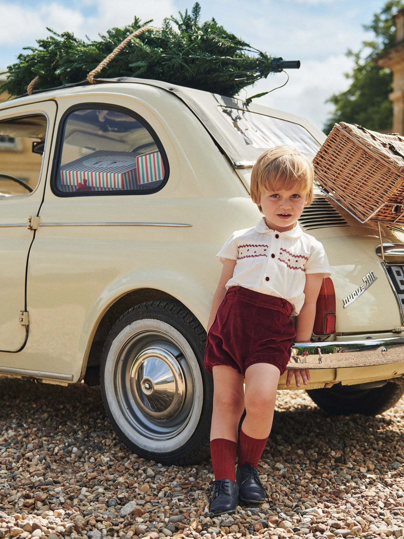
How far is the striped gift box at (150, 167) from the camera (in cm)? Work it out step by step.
Endpoints: (150, 152), (150, 182)
Real size ≈ 16.8 cm
Size in the image = 182 − 152 = 30 px
Focal length ≈ 550 px
Depth = focal length × real size / size in the image = 550 × 16.8 / 30 = 308.0 cm
